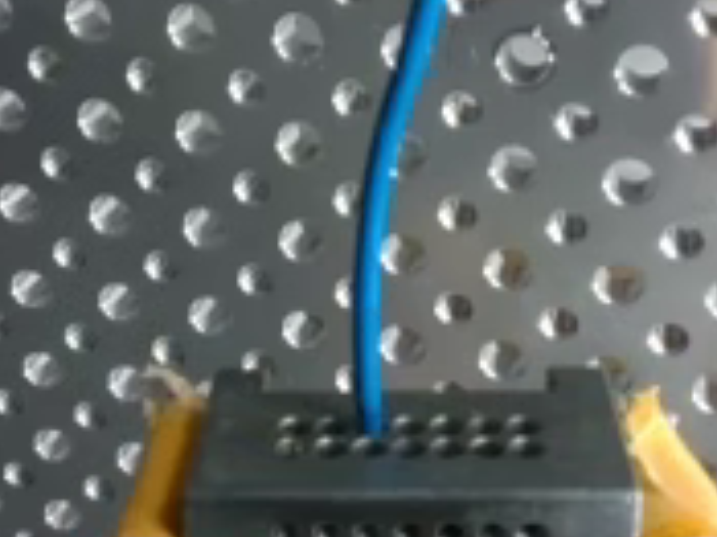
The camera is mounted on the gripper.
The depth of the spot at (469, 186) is 22.1 cm.
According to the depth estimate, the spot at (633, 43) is 20.1 cm from the camera.
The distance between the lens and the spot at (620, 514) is 10.5 cm.
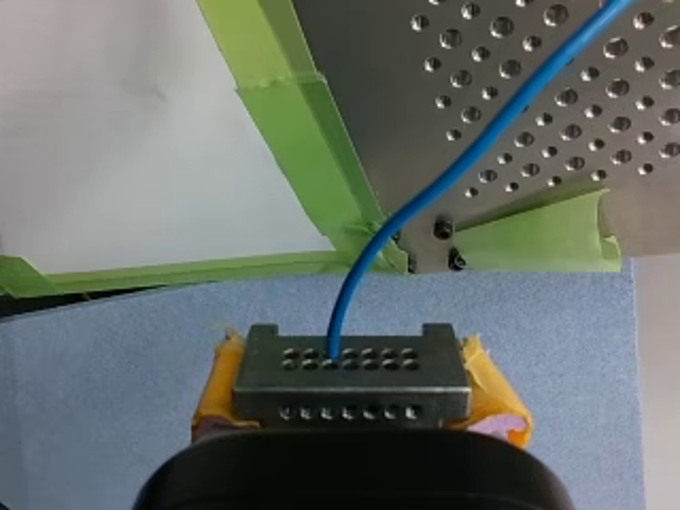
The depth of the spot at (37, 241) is 45.5 cm.
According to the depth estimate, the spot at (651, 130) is 28.4 cm from the camera.
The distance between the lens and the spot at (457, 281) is 44.4 cm.
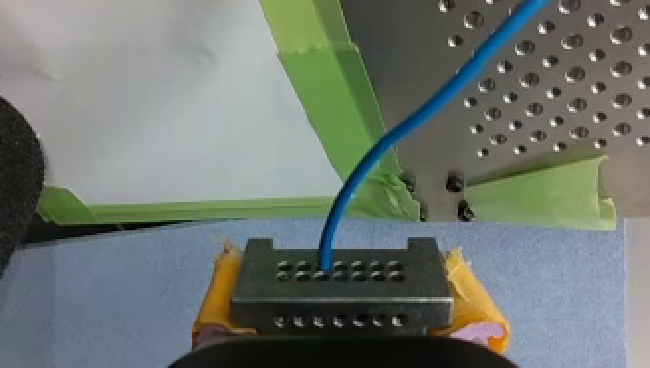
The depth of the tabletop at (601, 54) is 27.6 cm.
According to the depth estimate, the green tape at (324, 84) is 32.6 cm from the camera.
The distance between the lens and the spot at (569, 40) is 27.5 cm.
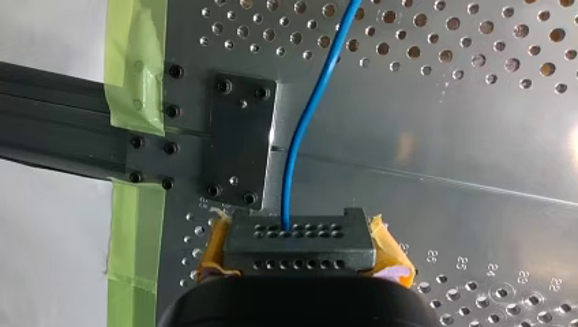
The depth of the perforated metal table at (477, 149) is 27.0 cm.
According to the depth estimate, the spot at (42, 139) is 37.6 cm from the camera.
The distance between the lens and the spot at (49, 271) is 39.5 cm.
